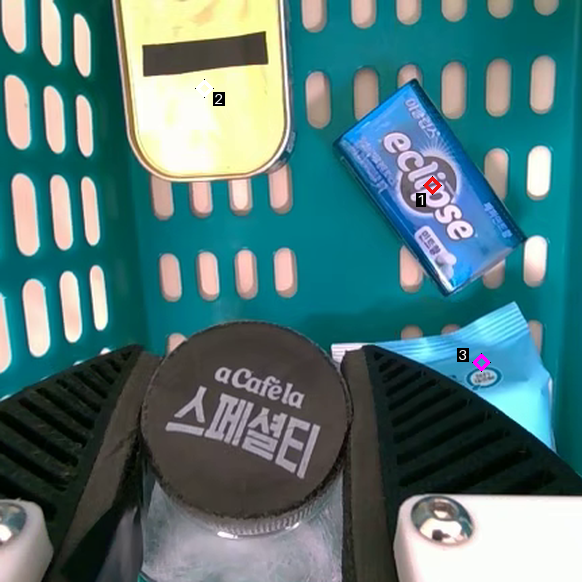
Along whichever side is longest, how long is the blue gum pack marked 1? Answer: Roughly 7.6 cm.
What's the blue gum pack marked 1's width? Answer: Roughly 3.8 cm.
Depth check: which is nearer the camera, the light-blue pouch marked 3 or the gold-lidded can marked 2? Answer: The gold-lidded can.
